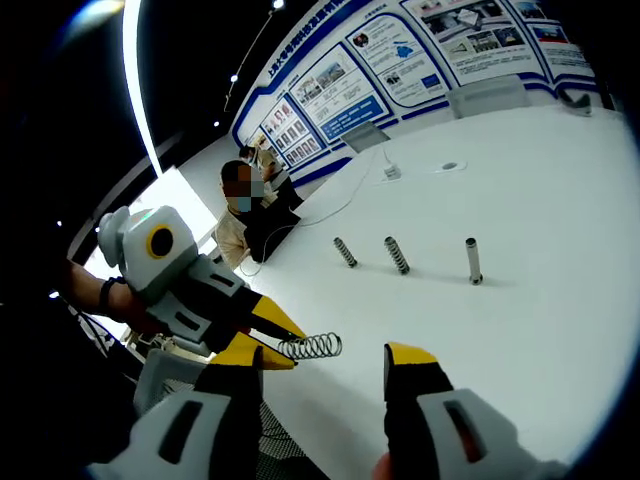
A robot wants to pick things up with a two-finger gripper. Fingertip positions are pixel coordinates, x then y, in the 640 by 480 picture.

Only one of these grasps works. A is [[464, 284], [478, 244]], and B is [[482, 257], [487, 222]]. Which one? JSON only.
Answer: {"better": "A", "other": "finger_hits_object"}

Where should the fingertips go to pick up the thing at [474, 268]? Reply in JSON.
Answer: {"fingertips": [[453, 266], [495, 259]]}

